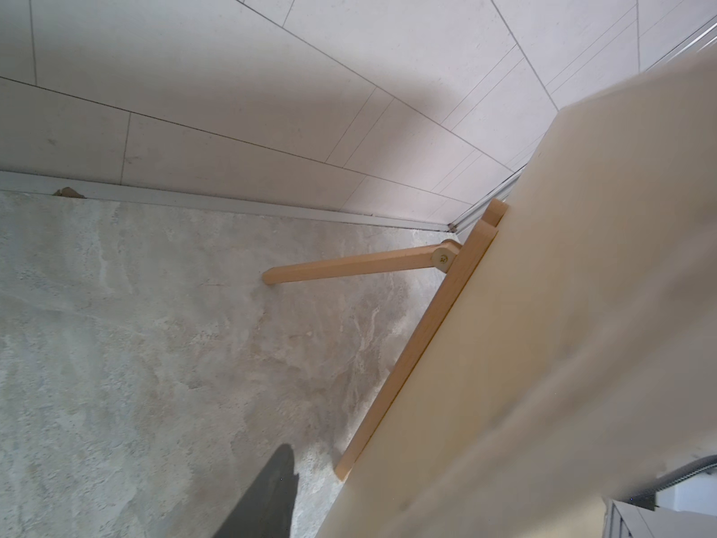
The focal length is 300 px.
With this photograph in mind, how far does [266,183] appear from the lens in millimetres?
413

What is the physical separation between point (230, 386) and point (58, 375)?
121 millimetres

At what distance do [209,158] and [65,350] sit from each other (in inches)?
8.63

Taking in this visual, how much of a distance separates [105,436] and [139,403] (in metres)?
0.026

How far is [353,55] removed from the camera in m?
0.313

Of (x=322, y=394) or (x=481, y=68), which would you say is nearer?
(x=322, y=394)

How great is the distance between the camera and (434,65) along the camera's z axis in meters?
0.364

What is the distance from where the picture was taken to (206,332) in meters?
0.294

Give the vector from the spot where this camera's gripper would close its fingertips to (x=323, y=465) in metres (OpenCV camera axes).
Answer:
(-0.037, 0.134, 0.207)

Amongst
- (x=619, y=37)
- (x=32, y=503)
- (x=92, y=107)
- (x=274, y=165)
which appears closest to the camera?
(x=32, y=503)

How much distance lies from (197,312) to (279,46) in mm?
244

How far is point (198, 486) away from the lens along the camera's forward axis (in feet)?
0.763

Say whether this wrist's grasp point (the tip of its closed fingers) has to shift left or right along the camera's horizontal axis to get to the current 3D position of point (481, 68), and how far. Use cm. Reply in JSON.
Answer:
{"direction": "right", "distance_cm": 15.9}

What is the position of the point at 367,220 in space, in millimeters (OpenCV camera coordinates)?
(17, -83, 565)

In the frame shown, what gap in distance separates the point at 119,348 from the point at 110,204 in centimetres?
13.6

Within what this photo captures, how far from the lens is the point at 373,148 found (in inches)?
17.58

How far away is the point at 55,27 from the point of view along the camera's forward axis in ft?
0.695

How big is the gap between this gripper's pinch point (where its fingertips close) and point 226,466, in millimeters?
219

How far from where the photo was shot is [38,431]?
19.6cm

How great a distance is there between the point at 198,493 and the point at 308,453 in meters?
0.100

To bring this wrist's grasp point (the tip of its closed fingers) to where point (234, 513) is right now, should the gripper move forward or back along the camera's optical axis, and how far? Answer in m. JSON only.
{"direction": "back", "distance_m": 0.029}

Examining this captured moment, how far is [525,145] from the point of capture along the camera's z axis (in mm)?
616

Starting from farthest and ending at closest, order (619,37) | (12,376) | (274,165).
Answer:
(619,37), (274,165), (12,376)

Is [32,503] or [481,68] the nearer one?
[32,503]

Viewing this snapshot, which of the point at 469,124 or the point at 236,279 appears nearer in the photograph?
the point at 236,279

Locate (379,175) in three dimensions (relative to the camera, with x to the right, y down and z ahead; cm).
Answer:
(3.6, -14.6, 51.2)

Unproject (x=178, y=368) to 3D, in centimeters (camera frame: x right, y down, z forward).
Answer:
(-15.9, 8.3, 26.4)
